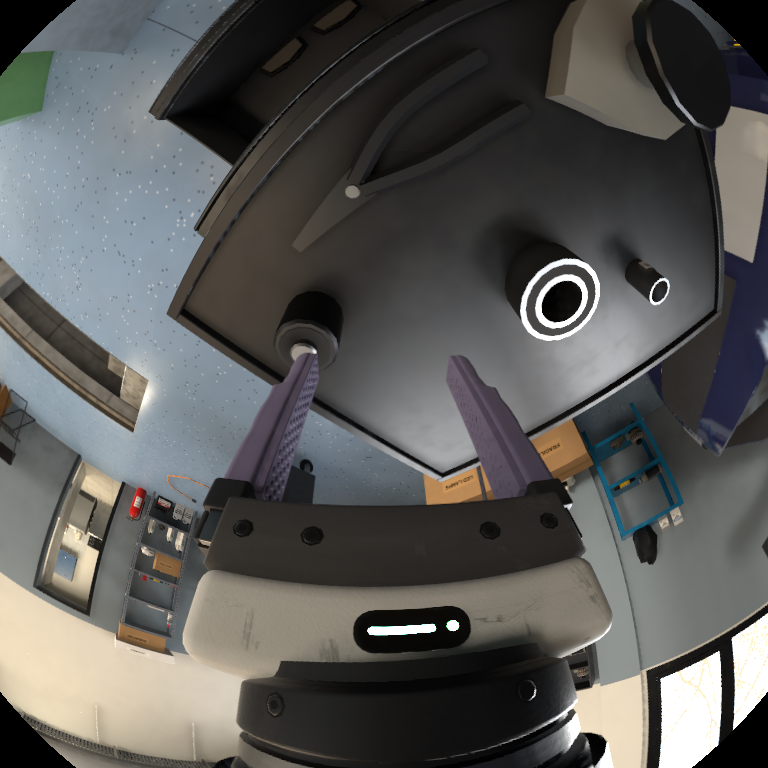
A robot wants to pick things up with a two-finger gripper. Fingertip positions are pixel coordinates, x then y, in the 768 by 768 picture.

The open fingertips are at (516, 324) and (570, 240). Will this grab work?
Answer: Yes

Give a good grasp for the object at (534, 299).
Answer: [[510, 322], [583, 248]]

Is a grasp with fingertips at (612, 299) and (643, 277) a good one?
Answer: No

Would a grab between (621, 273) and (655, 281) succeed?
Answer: Yes

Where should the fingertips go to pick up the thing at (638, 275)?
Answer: [[627, 296], [652, 254]]

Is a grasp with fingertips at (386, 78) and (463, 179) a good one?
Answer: Yes

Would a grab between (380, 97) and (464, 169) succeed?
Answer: Yes

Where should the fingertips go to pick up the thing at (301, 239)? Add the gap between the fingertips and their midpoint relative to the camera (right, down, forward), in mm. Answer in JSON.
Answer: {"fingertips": [[352, 118], [431, 193]], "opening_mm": 71, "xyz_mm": [6, -142, 146]}

